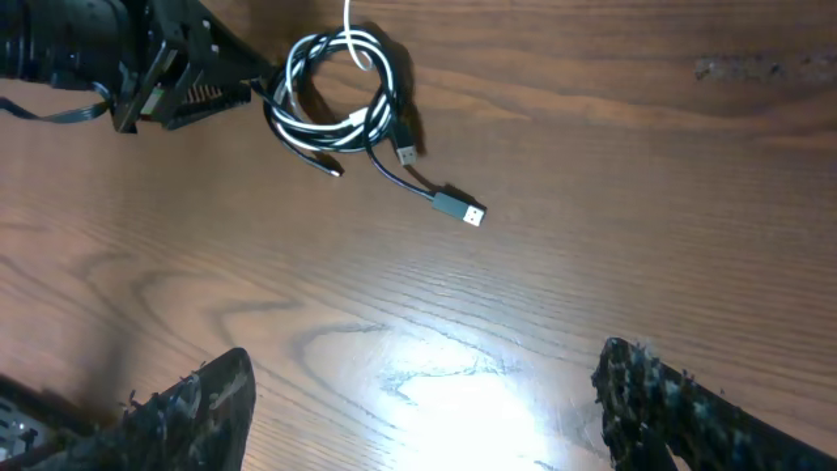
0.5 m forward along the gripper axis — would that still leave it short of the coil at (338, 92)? no
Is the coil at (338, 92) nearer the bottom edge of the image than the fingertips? no
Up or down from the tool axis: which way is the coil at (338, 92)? up
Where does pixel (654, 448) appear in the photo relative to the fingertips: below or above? below
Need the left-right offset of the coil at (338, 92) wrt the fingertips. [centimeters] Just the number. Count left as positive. 6.8
